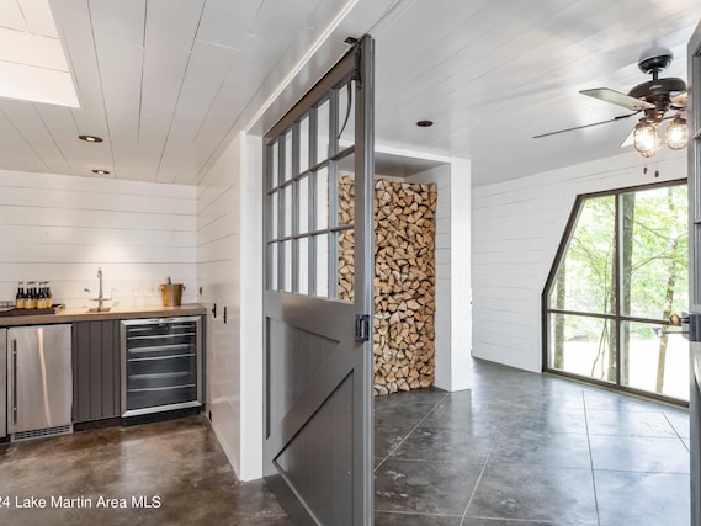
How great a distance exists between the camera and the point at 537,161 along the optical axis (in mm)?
4434

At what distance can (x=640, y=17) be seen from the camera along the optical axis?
185cm

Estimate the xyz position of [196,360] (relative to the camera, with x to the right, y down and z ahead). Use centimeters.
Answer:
(-138, 87, 389)

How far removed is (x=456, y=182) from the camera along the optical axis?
4305 mm

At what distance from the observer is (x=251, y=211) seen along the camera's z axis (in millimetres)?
2674

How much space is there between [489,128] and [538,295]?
2506mm

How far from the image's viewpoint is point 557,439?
123 inches

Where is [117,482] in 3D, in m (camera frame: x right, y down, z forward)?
(-1.42, 1.34, 2.67)

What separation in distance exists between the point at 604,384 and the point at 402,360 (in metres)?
2.13

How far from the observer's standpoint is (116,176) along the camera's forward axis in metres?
4.14

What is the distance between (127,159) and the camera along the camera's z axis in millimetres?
3488

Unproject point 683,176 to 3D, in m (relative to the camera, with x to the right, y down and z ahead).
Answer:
(2.88, -0.75, 3.66)

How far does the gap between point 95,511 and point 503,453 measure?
2489mm

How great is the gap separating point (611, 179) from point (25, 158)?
17.3 feet

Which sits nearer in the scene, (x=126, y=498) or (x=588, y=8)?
(x=588, y=8)

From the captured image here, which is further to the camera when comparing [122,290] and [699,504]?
[122,290]

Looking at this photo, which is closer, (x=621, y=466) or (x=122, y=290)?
(x=621, y=466)

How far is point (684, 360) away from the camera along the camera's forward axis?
3775mm

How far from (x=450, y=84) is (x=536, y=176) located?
118 inches

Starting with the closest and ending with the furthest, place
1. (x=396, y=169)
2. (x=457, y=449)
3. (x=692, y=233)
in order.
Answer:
1. (x=692, y=233)
2. (x=457, y=449)
3. (x=396, y=169)

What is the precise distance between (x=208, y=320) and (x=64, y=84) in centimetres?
208

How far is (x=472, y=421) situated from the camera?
3.49 metres

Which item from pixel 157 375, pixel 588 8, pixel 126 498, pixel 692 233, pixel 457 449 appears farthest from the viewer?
pixel 157 375
